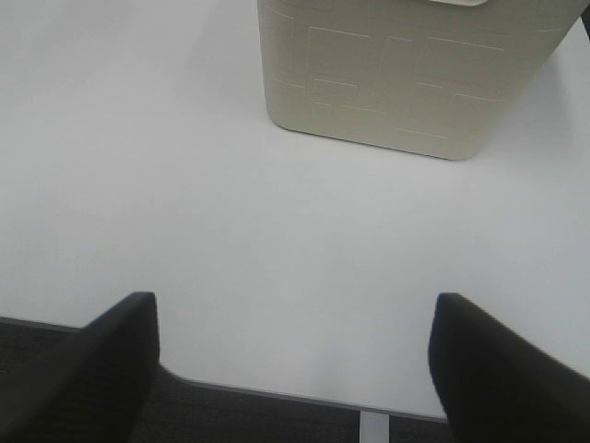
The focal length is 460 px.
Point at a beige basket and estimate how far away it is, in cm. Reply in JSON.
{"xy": [406, 83], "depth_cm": 39.4}
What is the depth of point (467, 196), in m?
0.456
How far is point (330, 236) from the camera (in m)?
0.417
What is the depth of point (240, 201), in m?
0.432
